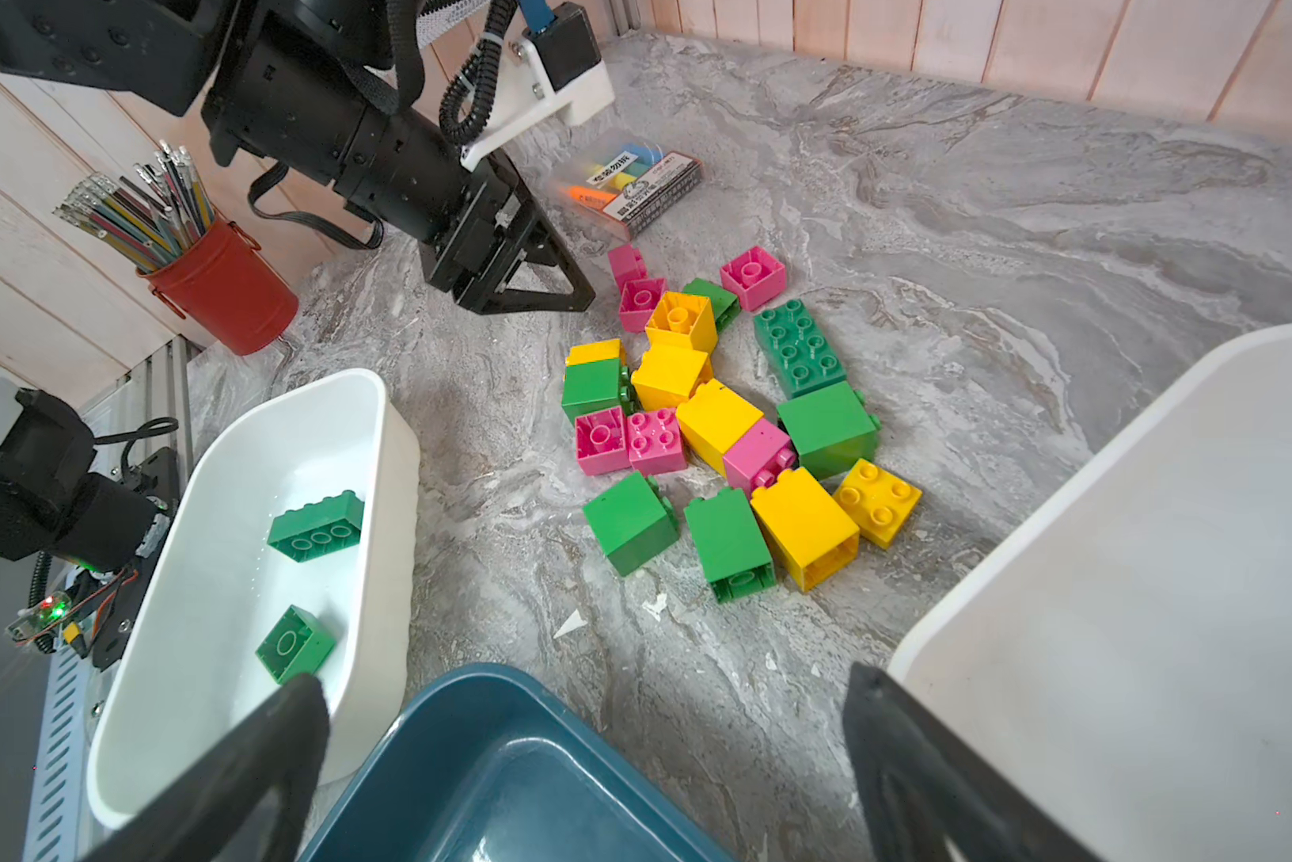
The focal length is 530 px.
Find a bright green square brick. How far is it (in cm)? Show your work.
Position in the image: (723, 527)
Edges: (698, 555), (761, 533)
Apparent span = √((761 − 698)² + (555 − 533)²) = 67 px
True span ≈ 3.2 cm
Depth = focal length × true span ÷ apparent span = 530 × 3.2 ÷ 67 = 25.3 cm
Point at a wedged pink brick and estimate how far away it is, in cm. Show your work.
Position in the image: (655, 448)
Edges: (651, 412), (659, 472)
Apparent span = √((659 − 651)² + (472 − 412)²) = 61 px
True span ≈ 3.5 cm
Depth = focal length × true span ÷ apparent span = 530 × 3.5 ÷ 61 = 30.4 cm
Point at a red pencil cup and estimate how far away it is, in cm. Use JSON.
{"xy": [222, 289], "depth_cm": 54.3}
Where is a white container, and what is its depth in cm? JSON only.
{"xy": [323, 440], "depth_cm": 42.3}
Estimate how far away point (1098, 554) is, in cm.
22.4
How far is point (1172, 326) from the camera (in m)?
0.271
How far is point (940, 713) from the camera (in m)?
0.213
